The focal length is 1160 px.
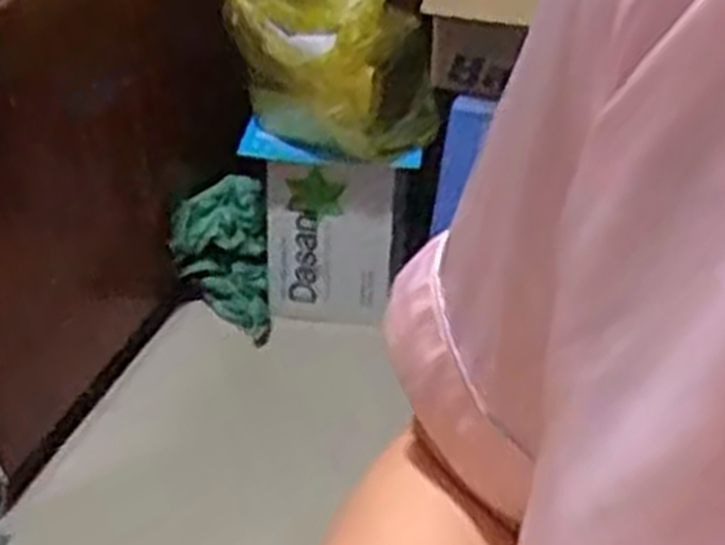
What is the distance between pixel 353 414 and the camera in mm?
2158

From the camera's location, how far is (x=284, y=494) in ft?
6.847

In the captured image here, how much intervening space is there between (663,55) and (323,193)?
173.8 cm

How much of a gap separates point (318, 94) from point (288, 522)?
0.813 metres

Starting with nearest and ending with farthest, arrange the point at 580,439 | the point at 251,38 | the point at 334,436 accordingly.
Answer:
the point at 580,439
the point at 251,38
the point at 334,436

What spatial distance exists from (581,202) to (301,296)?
1.838 m

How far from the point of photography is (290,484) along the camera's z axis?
6.865 ft

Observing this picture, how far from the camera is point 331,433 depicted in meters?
2.131

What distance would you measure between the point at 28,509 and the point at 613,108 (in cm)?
163.7

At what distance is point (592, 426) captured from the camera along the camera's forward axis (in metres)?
0.263

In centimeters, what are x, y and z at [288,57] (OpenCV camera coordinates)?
(-11.1, -32.4, 173.4)

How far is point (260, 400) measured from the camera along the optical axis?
2.067 m

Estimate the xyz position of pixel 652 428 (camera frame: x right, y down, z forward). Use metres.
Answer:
(0.061, 0.033, 0.249)

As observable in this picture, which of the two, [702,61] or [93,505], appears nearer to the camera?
[702,61]

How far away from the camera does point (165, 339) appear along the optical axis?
6.711 ft

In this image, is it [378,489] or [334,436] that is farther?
[334,436]

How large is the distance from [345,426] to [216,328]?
307 millimetres

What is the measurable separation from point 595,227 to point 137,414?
1.756 metres

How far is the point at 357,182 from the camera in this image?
2.017 metres

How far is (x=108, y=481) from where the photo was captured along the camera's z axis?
6.185 feet

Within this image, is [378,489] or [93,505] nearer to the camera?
[378,489]

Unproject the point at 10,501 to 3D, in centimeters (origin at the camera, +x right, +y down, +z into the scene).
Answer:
(-54.0, 35.1, 179.5)

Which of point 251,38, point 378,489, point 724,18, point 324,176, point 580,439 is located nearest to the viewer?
point 724,18
